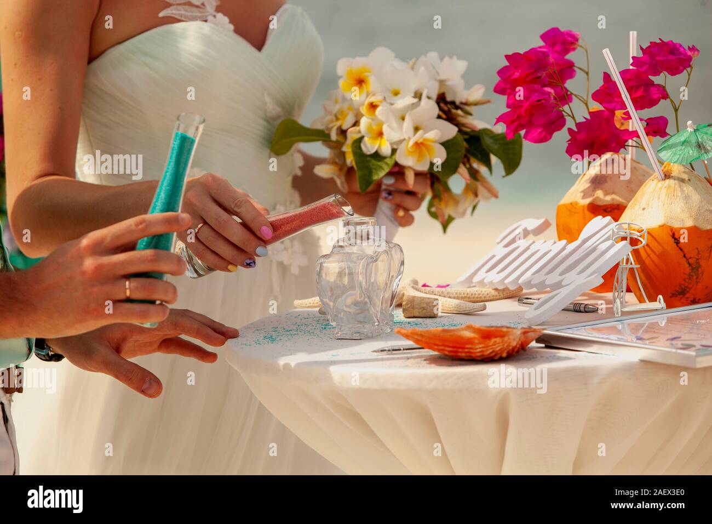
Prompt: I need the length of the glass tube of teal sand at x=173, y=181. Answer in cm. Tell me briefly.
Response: Somewhere around 14.9 cm.

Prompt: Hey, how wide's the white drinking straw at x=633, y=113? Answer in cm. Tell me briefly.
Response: I'd estimate 0.6 cm.

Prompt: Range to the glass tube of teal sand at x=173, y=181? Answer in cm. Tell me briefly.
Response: Estimated at 75.7 cm.

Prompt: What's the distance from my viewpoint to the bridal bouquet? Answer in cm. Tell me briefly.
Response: I'd say 110.4 cm.

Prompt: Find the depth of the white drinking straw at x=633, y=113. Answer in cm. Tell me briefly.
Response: About 100.6 cm.

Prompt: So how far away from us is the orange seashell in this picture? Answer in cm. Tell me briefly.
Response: About 79.3 cm.

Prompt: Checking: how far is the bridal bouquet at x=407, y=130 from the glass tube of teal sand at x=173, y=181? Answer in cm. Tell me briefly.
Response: It comes to 39.7 cm.

